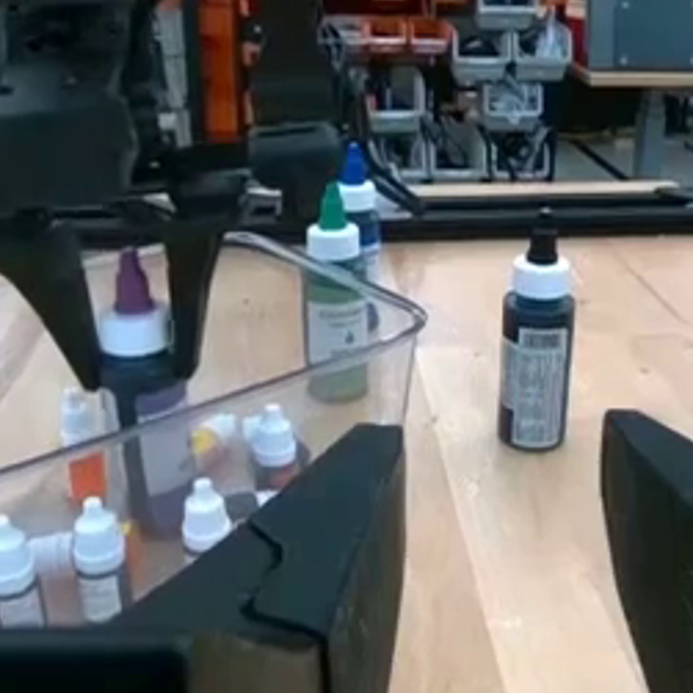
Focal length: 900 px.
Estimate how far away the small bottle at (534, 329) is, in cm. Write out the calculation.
Physical size ≈ 3.2 cm
Opposite edges: (502, 328), (571, 331)
Size in the image = √((571 − 502)² + (331 − 328)²) = 69 px
Depth = focal length × physical size / size in the image = 900 × 3.2 / 69 = 41.7 cm
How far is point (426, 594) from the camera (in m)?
0.344
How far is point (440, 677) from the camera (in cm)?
30.6
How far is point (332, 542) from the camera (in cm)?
7.0
